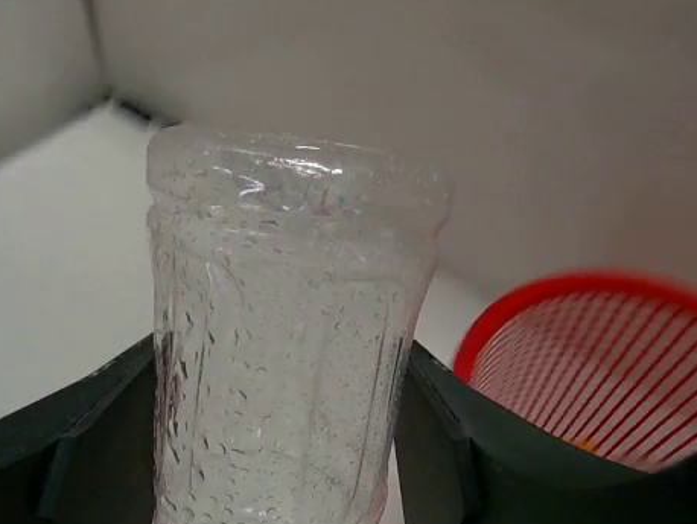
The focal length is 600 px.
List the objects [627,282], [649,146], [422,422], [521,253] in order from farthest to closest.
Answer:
1. [521,253]
2. [649,146]
3. [627,282]
4. [422,422]

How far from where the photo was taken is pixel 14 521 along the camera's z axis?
0.07 metres

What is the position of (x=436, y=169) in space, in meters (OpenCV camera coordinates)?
(0.090, -0.096, 0.637)

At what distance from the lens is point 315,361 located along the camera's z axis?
0.394 feet

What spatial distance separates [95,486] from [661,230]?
558mm

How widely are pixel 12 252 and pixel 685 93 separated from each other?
2.115 ft

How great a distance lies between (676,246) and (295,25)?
426 mm

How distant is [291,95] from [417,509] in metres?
0.64

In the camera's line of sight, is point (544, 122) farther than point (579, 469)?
Yes

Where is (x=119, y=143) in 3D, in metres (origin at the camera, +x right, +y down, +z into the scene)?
(-0.289, -0.149, 0.738)

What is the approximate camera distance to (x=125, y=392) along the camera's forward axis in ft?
0.34

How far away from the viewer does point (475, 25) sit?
526 mm

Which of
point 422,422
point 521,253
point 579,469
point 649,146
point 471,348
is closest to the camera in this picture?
point 579,469

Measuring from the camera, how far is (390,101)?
627mm

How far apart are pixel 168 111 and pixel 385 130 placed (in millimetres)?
367

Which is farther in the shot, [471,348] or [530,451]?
[471,348]

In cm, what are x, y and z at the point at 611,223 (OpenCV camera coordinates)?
(24.2, -3.5, 56.8)

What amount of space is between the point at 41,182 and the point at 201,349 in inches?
26.47

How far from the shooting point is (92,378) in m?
0.11

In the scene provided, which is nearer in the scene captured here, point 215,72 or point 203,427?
point 203,427

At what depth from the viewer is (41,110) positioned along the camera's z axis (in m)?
0.80

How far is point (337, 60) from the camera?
633 mm

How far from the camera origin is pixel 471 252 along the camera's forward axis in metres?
0.68
